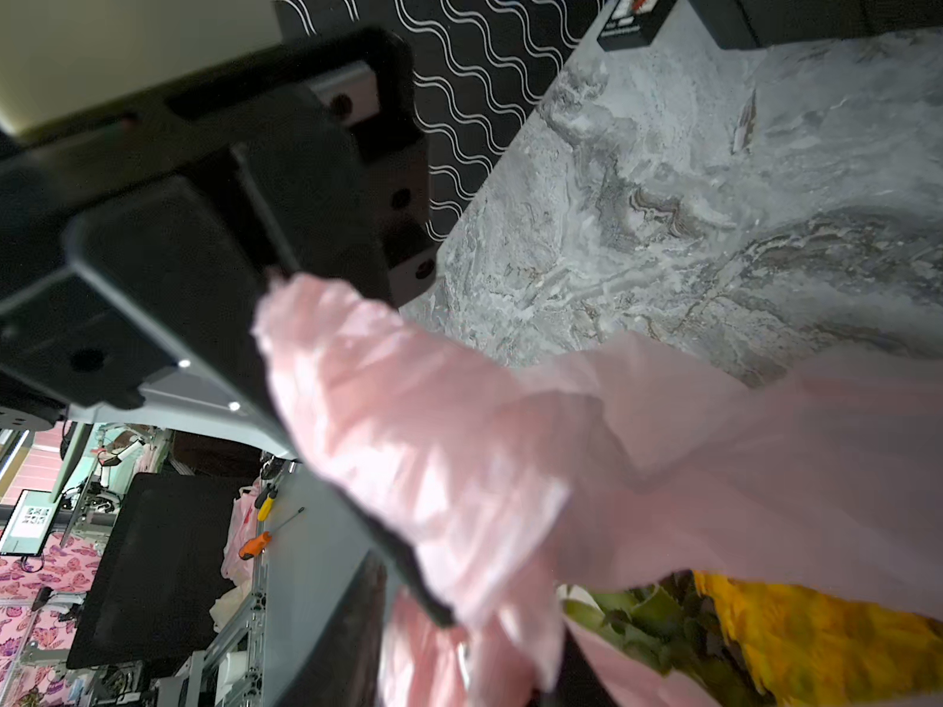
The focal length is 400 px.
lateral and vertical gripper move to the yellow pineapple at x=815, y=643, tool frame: Right 0.143m, down 0.077m.
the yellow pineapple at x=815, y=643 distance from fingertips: 0.165m.
